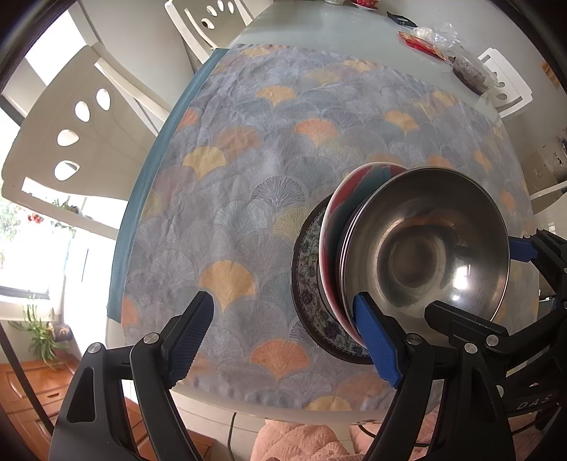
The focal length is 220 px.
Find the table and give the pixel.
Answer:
(319,32)

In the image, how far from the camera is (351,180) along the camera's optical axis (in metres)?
0.134

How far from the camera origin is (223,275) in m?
0.221

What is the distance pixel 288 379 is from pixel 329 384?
0.045m

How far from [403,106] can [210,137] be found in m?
0.324

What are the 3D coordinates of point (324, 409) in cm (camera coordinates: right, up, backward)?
(4.8, -18.9, -18.7)

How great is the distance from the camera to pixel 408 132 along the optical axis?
10.78 inches

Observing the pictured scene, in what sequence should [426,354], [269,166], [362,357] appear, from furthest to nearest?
[269,166]
[362,357]
[426,354]

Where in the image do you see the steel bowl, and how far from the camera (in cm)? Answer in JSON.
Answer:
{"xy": [425, 248], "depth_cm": 14.6}

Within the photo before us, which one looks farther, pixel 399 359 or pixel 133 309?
pixel 133 309

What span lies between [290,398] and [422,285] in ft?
0.572

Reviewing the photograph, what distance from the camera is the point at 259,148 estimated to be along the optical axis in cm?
25.7

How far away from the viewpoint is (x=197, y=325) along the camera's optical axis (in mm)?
91

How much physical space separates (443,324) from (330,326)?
11.0cm

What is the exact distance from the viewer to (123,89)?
1.020 ft

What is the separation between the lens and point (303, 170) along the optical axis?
0.250 metres

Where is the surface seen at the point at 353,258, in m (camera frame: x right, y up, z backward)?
(0.046, -0.012, -0.137)

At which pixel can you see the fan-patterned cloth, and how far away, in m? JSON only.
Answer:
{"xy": [247, 159], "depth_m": 0.254}

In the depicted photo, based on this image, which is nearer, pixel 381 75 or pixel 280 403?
pixel 280 403

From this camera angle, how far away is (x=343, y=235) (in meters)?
0.134
